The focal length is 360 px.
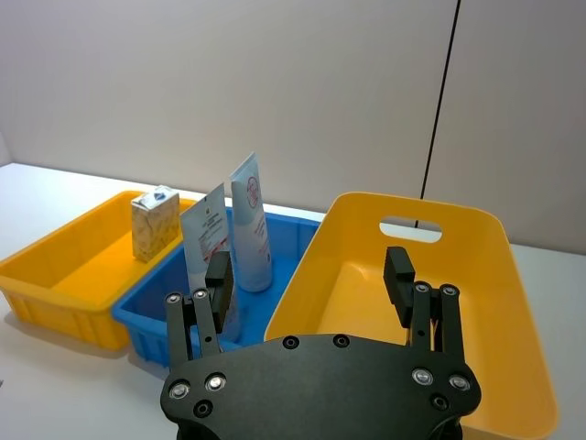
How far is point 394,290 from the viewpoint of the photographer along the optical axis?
0.549ft

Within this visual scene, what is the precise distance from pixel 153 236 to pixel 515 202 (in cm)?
50.3

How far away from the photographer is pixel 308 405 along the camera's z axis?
10.4 centimetres

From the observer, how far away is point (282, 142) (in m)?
0.586

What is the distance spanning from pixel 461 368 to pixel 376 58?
0.448m

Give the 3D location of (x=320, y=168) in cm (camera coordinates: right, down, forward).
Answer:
(4.1, -8.2, 58.8)

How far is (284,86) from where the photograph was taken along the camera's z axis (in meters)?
0.536

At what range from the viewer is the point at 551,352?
37.6 centimetres

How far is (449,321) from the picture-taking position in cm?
14.3

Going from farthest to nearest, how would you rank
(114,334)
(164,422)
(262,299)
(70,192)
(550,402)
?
(70,192) → (262,299) → (114,334) → (164,422) → (550,402)

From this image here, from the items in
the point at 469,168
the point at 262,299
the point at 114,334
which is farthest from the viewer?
the point at 469,168

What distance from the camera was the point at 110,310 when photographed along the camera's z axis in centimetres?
34.4

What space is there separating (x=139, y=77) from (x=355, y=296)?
50.8 cm

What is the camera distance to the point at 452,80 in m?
0.457

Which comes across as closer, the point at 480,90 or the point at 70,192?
the point at 480,90

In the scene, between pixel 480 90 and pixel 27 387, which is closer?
pixel 27 387

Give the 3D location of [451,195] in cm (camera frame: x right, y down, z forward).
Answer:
(23.4, -3.4, 53.5)

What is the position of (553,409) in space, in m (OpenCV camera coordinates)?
(0.152, 0.112, 0.210)

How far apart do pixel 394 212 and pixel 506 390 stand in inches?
8.42

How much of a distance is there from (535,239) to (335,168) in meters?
0.315

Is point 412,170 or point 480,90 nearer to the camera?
point 480,90

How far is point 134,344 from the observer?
1.194ft

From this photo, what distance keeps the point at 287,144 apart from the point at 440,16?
27.3 centimetres
